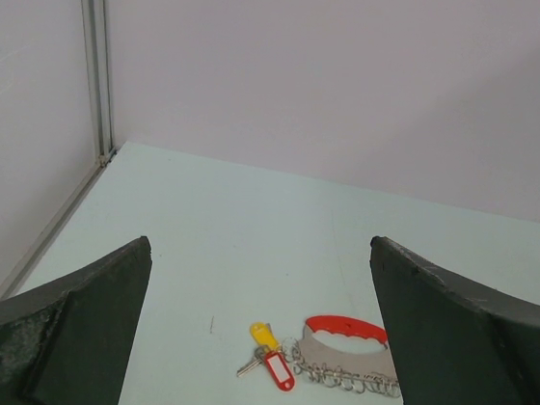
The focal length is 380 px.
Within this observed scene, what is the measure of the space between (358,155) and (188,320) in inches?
18.10

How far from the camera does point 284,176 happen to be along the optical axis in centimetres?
76.6

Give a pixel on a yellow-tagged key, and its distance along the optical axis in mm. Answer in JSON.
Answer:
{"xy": [261, 336], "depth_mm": 473}

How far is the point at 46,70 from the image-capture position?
20.48 inches

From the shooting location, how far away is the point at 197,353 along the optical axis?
17.33 inches

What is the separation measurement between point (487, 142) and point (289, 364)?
56.3 cm

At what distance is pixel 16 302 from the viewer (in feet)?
0.28

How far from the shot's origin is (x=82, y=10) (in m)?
0.58

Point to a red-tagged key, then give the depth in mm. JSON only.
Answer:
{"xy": [283, 370], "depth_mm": 444}

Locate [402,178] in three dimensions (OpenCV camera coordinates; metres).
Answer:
(0.272, -0.049, 0.776)

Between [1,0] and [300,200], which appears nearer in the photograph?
[1,0]

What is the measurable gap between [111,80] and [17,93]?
22.9 cm

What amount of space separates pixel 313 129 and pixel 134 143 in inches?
14.07

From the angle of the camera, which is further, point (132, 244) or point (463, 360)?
point (132, 244)

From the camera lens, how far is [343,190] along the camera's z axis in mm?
772

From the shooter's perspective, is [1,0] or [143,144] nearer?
[1,0]

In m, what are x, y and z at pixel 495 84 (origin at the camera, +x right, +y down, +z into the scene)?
(0.386, -0.203, 0.648)

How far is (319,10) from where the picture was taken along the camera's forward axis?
0.59 metres

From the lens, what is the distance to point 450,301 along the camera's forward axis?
0.09 m
